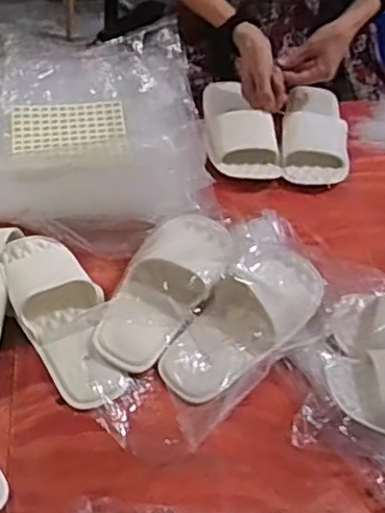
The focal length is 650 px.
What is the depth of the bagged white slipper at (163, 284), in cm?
77.2
